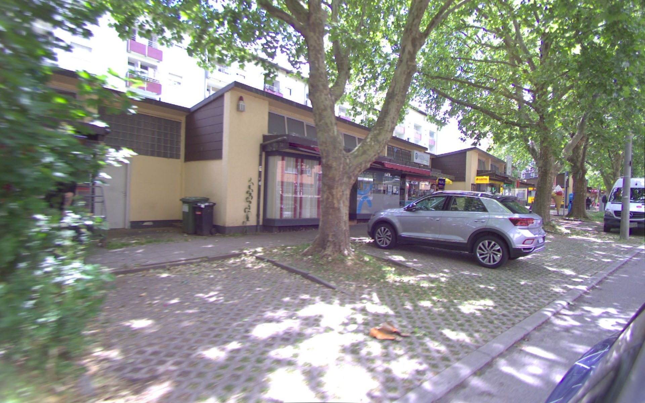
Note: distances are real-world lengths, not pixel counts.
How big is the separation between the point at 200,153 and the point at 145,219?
105 inches

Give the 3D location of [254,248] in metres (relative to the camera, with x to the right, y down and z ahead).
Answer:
(-1.38, 1.07, 7.28)

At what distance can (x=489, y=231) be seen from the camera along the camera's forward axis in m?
7.23

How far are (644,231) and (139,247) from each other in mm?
20934

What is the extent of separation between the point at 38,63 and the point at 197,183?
8.43 m

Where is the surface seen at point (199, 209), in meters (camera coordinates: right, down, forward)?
(-3.38, 0.31, 9.49)

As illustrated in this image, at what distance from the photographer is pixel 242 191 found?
9.99 metres

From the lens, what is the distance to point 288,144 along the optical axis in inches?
389

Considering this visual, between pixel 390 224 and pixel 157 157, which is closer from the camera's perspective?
pixel 390 224

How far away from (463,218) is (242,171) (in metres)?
6.18

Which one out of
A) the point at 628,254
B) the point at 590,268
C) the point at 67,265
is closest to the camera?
the point at 67,265

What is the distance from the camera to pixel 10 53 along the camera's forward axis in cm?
236

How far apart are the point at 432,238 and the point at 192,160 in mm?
7772

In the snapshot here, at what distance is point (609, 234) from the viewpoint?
44.1 ft

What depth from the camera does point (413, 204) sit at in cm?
825

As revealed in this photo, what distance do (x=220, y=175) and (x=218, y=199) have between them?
696 mm

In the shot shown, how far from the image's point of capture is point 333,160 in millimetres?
6252

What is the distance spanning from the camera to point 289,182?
10740 millimetres

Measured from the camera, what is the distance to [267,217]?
10457mm

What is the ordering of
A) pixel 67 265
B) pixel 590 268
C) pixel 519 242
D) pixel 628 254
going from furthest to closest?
pixel 628 254
pixel 590 268
pixel 519 242
pixel 67 265

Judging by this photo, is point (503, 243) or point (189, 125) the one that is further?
point (189, 125)

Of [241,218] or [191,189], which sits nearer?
[241,218]

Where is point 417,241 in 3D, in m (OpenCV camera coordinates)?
(2.42, 1.03, 8.18)
